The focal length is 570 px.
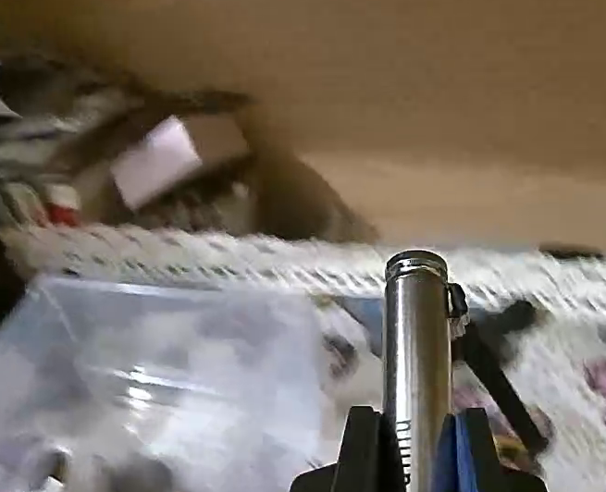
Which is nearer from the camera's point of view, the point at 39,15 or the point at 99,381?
the point at 99,381

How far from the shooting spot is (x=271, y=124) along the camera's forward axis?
0.41m

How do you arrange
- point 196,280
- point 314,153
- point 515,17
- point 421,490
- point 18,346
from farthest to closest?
point 314,153, point 196,280, point 515,17, point 18,346, point 421,490

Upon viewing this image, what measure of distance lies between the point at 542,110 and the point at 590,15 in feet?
0.23

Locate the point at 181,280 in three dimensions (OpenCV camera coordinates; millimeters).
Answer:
(-80, 22, 370)

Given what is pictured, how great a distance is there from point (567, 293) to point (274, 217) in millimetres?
214

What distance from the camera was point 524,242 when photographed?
382 millimetres

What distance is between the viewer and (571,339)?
0.28 metres

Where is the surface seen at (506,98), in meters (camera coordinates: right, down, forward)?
(0.124, -0.095, 0.335)

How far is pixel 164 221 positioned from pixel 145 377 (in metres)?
0.11

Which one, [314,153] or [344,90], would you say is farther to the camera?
[314,153]

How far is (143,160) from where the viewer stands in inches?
14.77

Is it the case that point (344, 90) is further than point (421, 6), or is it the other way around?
point (344, 90)

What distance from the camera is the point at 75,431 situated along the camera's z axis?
29.7 centimetres

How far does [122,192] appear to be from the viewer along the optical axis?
1.281 feet

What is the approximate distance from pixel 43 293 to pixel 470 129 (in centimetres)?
27.7

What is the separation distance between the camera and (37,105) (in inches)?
14.95

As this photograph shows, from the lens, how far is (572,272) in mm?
295

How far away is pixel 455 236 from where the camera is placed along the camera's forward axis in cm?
40.2

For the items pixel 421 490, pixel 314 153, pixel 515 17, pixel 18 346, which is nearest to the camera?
pixel 421 490

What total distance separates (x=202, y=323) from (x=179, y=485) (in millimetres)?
106

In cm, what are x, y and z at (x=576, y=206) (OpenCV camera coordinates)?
(18.2, -2.9, 35.3)

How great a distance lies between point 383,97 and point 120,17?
0.21 m
